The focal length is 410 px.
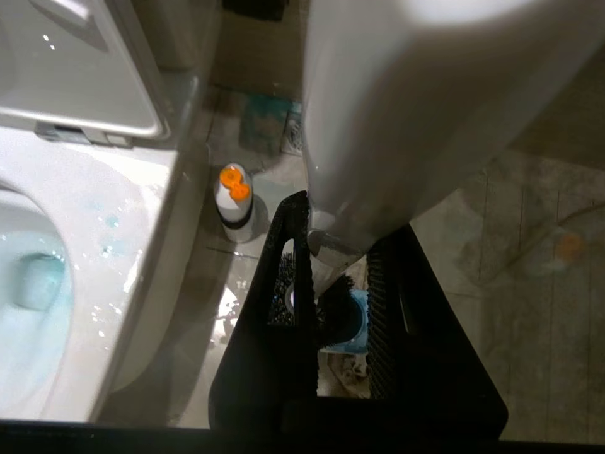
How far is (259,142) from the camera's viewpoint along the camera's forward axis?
2.910 feet

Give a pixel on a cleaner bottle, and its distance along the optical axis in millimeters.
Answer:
[234,201], 602 millimeters

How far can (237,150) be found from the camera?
877mm

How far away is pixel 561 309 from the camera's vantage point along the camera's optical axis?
86.1cm

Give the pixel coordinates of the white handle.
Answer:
(396, 113)

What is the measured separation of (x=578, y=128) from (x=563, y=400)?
0.546m

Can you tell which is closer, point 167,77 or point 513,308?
point 167,77

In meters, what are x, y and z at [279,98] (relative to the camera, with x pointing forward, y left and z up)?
(0.915, 0.051, 0.289)

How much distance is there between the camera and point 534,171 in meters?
0.924

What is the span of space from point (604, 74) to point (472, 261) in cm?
39.9

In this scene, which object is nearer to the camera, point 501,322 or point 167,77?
point 167,77

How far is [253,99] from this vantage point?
2.986 ft

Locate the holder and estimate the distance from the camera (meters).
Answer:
[358,328], 0.641 meters

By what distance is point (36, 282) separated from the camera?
0.582 metres

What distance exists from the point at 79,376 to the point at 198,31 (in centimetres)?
35.4

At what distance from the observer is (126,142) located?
416 mm

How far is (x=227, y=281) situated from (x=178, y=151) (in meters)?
0.420

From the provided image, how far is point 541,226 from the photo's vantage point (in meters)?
0.900

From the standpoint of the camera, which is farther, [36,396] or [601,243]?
[601,243]

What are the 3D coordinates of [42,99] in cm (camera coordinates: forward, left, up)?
(35.9, 23.3, 11.4)
